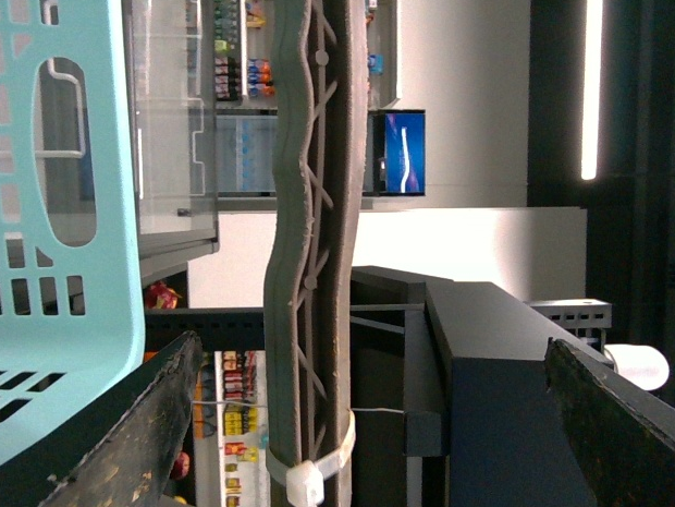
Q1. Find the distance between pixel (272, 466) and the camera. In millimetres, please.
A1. ~90 mm

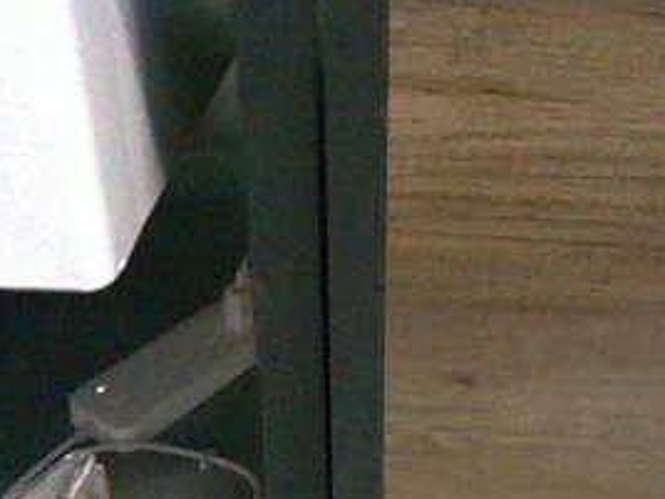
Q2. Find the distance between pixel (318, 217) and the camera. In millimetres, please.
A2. ~491 mm

